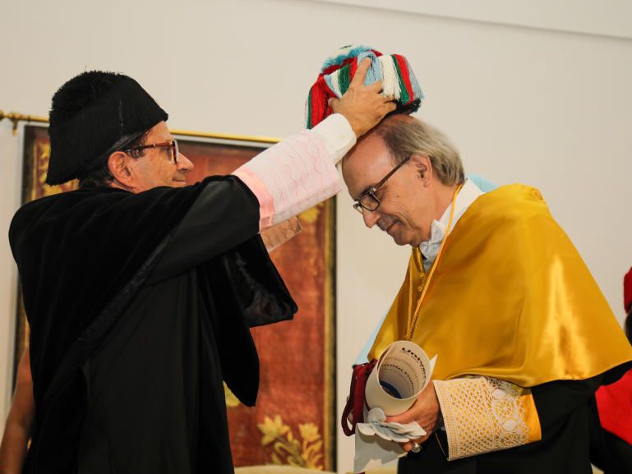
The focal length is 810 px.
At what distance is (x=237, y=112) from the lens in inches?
194

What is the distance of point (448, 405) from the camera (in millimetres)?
2173

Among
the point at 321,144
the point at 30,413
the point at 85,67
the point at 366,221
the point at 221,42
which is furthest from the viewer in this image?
the point at 221,42

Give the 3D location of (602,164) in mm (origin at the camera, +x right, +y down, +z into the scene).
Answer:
(1977, -498, 5582)

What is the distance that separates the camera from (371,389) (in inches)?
82.7

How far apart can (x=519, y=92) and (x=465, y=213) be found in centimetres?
320

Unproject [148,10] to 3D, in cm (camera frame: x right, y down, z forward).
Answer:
(-100, -135, 487)

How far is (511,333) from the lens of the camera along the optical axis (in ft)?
7.46

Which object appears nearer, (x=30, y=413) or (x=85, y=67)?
(x=30, y=413)

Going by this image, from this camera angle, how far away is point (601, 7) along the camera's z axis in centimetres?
576

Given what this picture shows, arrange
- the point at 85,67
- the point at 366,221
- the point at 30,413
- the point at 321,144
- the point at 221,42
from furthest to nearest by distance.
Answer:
the point at 221,42, the point at 85,67, the point at 30,413, the point at 366,221, the point at 321,144

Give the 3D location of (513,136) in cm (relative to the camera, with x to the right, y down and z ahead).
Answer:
(132, -67, 544)

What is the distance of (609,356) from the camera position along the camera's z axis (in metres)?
2.21

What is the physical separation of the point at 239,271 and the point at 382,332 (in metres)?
0.97

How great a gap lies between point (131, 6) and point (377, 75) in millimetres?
2905

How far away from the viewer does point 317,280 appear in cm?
478

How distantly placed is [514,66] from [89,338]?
440 cm

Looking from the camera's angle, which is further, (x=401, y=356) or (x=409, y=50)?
(x=409, y=50)

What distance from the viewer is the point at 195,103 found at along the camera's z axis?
4.86 meters

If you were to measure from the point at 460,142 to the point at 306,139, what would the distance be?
3496 millimetres

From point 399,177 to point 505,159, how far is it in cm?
294

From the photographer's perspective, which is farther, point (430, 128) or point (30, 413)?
point (30, 413)

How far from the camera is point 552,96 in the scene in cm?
558
